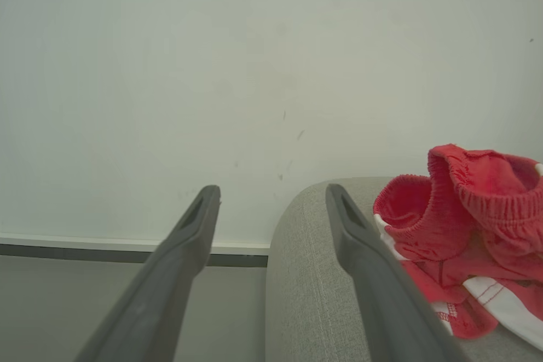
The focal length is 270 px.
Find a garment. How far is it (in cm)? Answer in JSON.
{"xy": [482, 223], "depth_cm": 15.9}
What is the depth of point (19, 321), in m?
0.49
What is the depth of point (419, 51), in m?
0.44
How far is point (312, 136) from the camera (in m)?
0.51
